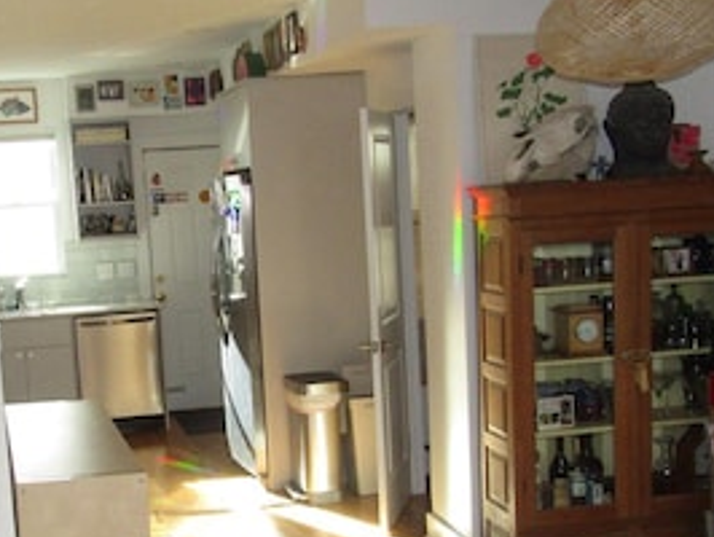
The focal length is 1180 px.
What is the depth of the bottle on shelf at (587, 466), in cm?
464.3
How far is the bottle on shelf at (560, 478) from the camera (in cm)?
464.1
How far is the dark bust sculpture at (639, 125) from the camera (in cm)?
442.6
